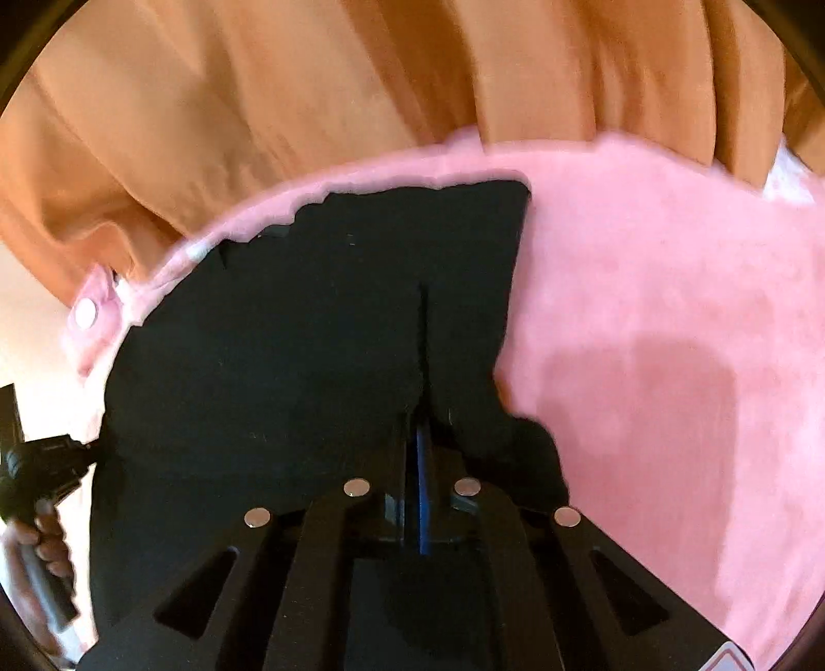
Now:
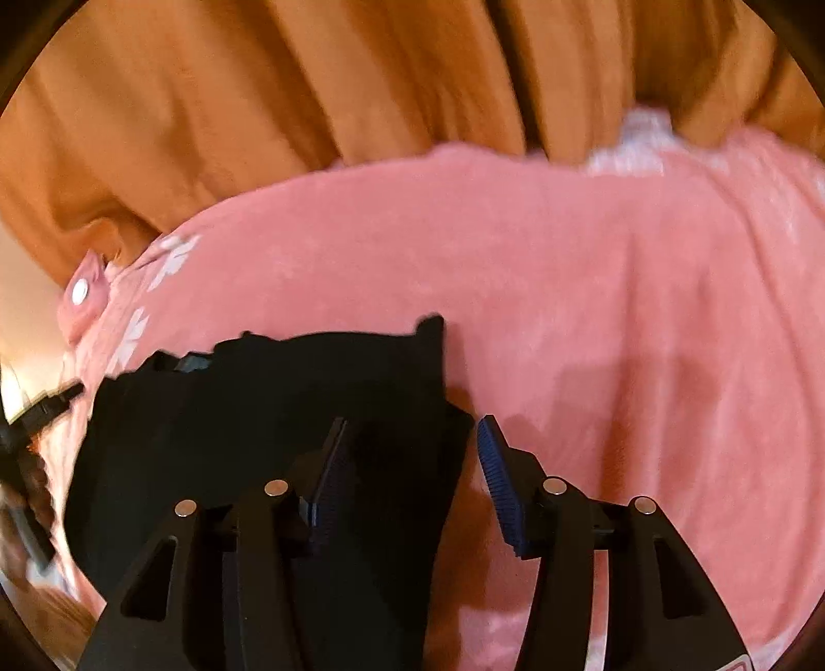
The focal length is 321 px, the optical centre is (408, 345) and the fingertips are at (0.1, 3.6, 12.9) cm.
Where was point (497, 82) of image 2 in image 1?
[698, 67]
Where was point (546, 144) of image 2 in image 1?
[733, 157]
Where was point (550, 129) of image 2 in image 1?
[744, 139]
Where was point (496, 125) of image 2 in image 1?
[685, 121]
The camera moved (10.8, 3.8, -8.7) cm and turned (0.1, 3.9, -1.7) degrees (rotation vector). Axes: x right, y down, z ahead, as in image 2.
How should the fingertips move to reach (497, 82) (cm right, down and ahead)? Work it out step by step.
Match in image 1: (698, 67)
Lens distortion: too large to triangulate
Estimated depth ≈ 17.9 cm
Right of the camera ≈ 7.0 cm
Down from the camera ≈ -20.5 cm
Offset = (right, down, depth) - fingertips = (7.0, -20.5, 17.9) - (0.1, 3.6, 12.9) = (6.9, -24.1, 5.0) cm
Between the fingers? no
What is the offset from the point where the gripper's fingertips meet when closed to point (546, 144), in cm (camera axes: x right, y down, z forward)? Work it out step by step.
Match in image 1: (733, 157)
Lens distortion: too large to triangulate
Estimated depth ≈ 20.9 cm
Right of the camera ≈ 11.5 cm
Down from the camera ≈ -16.7 cm
Offset = (right, down, depth) - fingertips = (11.5, -16.7, 20.9) - (0.1, 3.6, 12.9) = (11.4, -20.3, 8.0) cm
Between the fingers? no
